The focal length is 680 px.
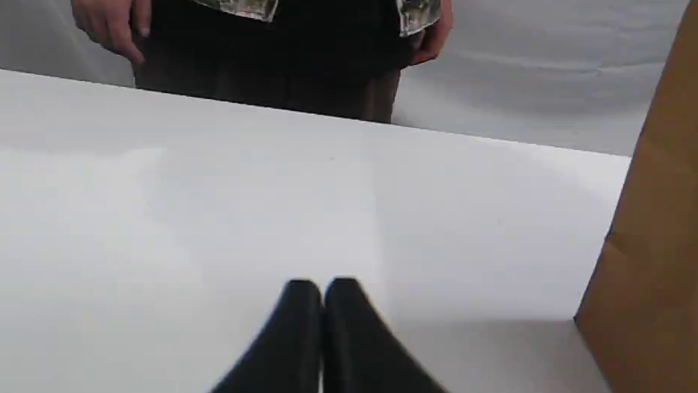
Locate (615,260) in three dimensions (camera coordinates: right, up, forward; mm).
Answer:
(167, -40, 440)

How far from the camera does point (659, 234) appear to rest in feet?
1.315

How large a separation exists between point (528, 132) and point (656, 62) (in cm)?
25.1

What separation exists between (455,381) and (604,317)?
11.0cm

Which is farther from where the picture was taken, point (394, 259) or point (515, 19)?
point (515, 19)

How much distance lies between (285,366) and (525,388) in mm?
362

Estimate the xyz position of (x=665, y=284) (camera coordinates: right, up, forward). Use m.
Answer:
(0.176, -0.048, 0.393)

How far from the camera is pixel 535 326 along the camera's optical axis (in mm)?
473

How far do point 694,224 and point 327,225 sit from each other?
262 mm

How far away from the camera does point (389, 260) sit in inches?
20.22

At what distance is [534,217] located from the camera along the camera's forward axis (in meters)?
0.610

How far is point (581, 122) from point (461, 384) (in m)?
0.920

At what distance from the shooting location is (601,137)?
4.146 ft

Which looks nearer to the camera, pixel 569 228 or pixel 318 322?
pixel 318 322

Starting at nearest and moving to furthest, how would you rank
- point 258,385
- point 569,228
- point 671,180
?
1. point 258,385
2. point 671,180
3. point 569,228

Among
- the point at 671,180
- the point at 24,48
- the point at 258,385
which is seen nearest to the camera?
the point at 258,385

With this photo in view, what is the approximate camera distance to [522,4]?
3.506ft

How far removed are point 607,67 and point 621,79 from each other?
0.148ft

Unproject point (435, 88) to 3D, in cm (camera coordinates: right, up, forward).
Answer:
(14.1, 17.6, 110.6)

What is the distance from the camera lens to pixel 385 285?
485 millimetres

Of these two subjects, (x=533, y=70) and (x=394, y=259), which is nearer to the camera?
(x=394, y=259)

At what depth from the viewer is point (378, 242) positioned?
53.4cm

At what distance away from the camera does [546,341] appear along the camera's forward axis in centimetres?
46.2
